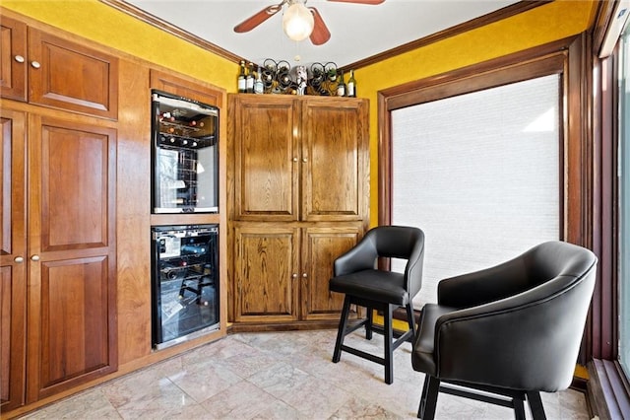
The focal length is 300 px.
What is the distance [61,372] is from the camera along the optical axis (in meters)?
1.73

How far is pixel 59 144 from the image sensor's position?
1711mm

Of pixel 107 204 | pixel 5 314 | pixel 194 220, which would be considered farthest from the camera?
pixel 194 220

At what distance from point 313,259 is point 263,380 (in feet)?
3.49

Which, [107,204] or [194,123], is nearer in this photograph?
[107,204]

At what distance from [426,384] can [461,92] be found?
204 cm

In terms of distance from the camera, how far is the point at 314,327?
2.72 metres

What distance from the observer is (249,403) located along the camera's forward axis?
1706 millimetres

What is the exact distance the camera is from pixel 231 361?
2180 mm

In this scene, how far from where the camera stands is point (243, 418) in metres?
1.59

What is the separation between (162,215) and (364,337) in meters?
1.90

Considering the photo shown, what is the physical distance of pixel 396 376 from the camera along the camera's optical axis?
77.8 inches

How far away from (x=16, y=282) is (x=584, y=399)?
323 centimetres

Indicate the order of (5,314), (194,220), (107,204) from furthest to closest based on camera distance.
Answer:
(194,220) > (107,204) > (5,314)

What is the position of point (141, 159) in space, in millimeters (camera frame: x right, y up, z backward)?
(-1209, 353, -2062)

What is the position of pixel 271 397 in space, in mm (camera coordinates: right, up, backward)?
(-260, -1113, -1759)

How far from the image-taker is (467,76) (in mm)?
2254

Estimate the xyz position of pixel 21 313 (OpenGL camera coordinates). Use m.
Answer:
(-1.57, -0.55, -1.58)

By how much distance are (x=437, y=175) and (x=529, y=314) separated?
1564mm

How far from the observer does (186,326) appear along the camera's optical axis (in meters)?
2.36

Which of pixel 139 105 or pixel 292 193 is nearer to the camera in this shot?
pixel 139 105

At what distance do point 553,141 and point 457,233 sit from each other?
866 millimetres

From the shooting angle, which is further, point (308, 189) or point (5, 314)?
point (308, 189)
